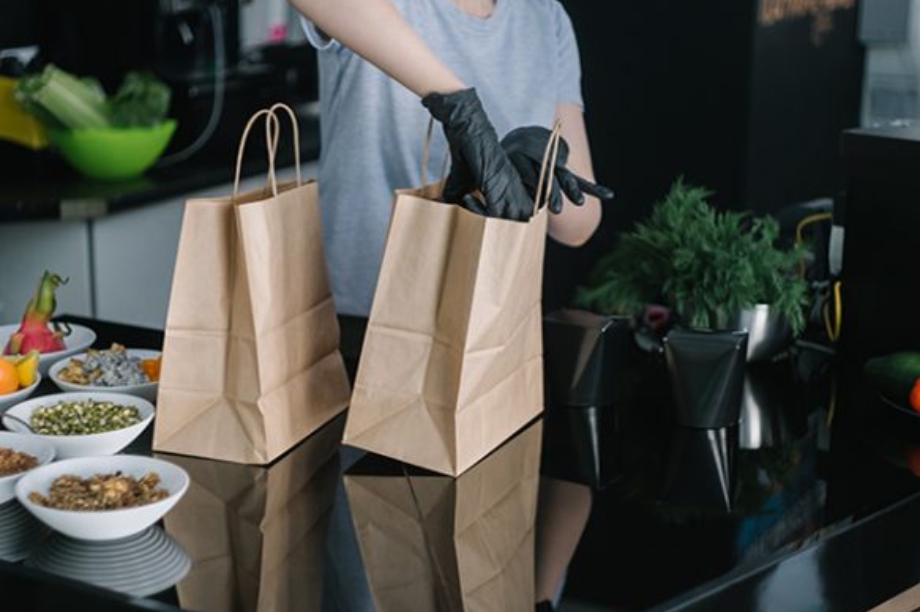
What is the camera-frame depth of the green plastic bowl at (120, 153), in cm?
338.3
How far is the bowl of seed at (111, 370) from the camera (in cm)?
173.5
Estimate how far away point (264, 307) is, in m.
1.553
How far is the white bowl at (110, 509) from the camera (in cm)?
135.2
